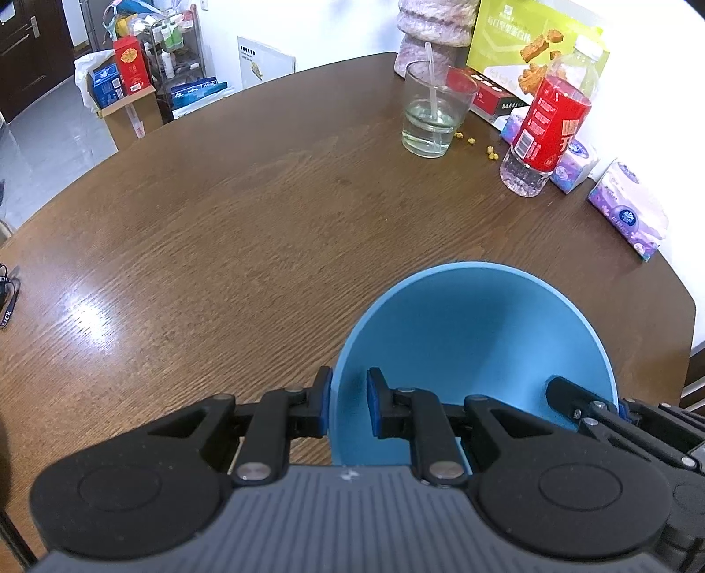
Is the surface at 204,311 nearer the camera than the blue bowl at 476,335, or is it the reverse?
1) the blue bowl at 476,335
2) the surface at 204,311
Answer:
1
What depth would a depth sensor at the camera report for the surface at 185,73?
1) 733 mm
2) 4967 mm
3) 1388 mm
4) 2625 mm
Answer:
3
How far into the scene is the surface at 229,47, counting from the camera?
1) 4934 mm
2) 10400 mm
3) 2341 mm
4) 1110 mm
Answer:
4
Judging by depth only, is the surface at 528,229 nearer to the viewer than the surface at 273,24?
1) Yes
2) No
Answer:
1
